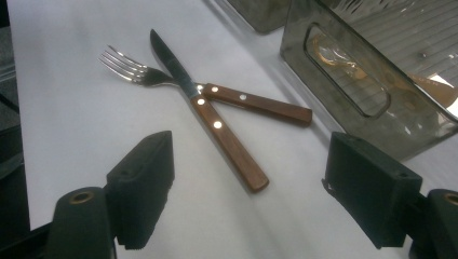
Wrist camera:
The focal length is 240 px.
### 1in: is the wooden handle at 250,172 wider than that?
Nope.

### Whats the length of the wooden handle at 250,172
It comes to about 3.7in.

